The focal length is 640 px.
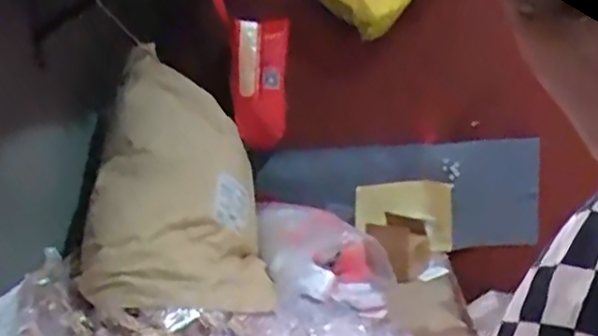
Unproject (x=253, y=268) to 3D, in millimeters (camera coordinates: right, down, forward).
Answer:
(-102, 227, 1434)

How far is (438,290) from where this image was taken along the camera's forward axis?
5.011 feet

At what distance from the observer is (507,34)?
1.941 meters

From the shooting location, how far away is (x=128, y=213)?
135.1 cm

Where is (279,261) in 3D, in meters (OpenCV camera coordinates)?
(-0.044, 0.215, 1.457)

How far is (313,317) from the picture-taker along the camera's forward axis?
4.440 feet

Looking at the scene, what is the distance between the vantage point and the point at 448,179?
1834mm

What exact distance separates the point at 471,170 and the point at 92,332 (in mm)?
1136

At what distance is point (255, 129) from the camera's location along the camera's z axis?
164.7cm

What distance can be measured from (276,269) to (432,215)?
0.576 metres

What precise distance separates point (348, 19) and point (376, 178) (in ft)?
1.481

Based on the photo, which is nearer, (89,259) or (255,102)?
(89,259)

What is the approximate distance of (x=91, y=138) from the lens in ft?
5.116

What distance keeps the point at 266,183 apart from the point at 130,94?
416 mm

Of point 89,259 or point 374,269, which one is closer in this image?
point 89,259

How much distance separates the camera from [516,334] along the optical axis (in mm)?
296

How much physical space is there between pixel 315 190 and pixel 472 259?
49.9 cm

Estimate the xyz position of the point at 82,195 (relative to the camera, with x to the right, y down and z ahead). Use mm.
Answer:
(-546, 70, 1604)

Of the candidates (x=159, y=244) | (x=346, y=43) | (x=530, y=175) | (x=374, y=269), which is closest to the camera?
(x=159, y=244)

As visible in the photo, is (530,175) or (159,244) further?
(530,175)

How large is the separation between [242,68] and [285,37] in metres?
0.188

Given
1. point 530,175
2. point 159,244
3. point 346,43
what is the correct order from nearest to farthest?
point 159,244
point 346,43
point 530,175

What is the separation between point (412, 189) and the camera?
180.7 centimetres
